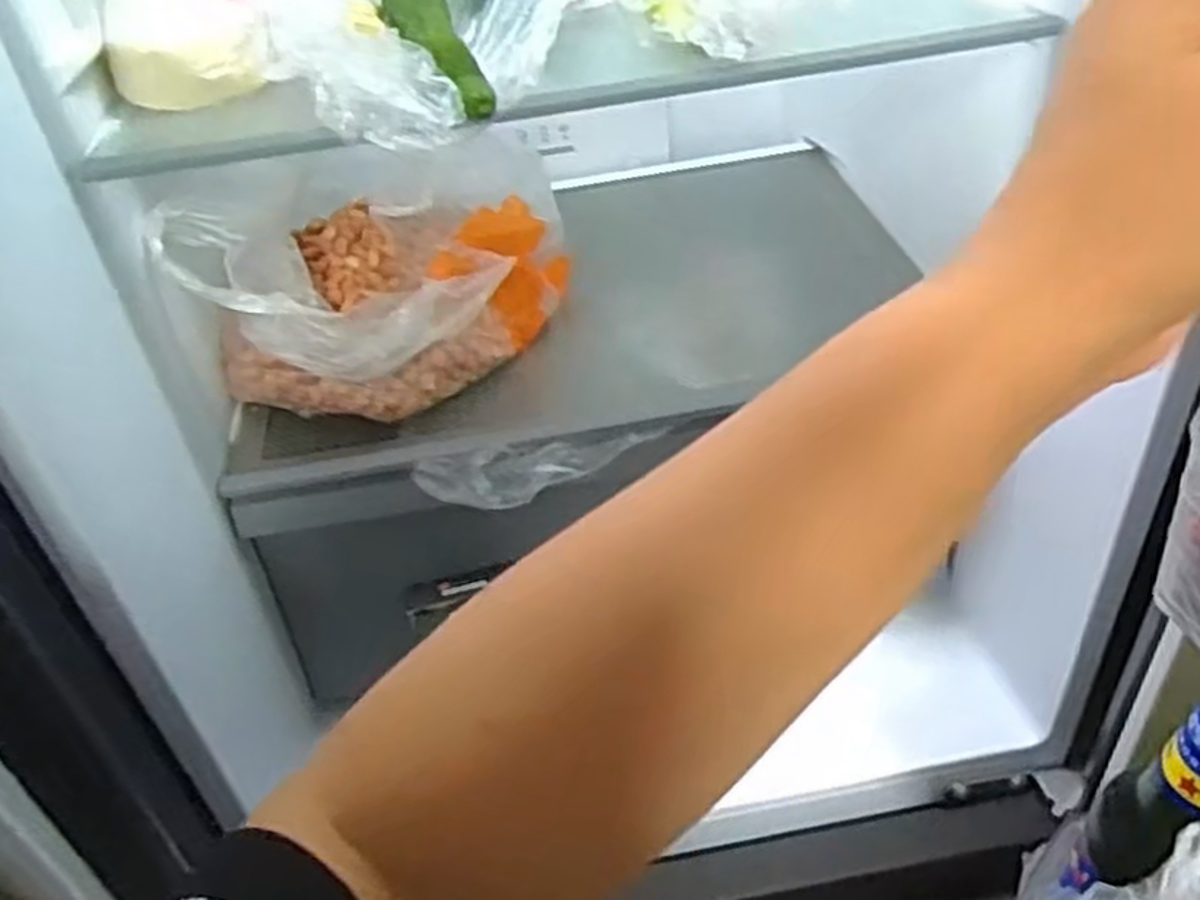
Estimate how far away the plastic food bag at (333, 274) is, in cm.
67.3
